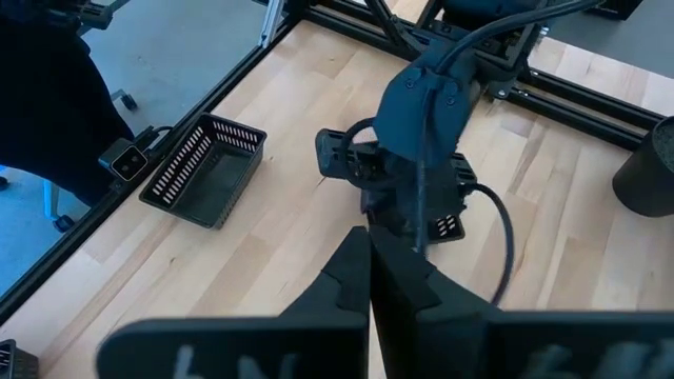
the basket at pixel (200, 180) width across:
12cm
